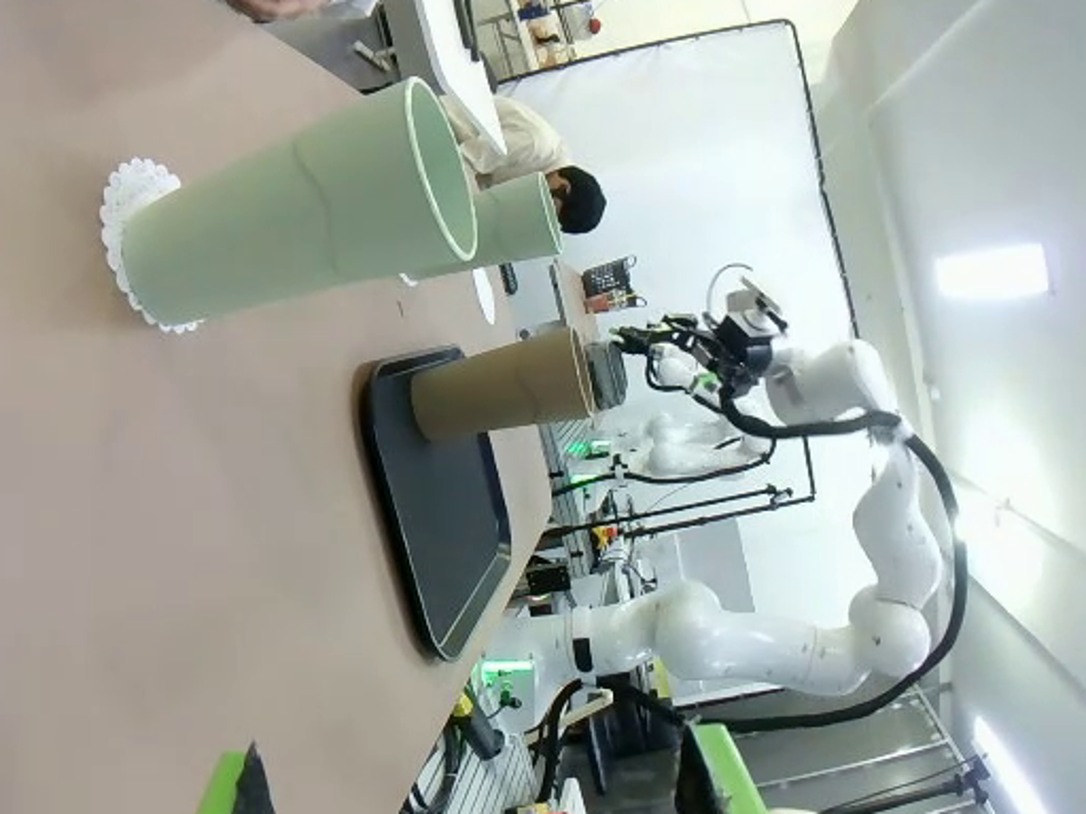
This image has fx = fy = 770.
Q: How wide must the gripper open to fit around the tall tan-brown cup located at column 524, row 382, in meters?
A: That'd be about 0.071 m.
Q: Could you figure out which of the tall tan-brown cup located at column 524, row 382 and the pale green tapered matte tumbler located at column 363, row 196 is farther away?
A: The tall tan-brown cup is the more distant one.
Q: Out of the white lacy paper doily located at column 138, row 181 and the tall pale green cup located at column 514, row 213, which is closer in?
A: The nearer one is the white lacy paper doily.
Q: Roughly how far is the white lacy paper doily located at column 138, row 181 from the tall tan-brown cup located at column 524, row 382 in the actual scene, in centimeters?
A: About 37.2 cm apart.
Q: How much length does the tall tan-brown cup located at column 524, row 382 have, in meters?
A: 0.158 m, roughly.
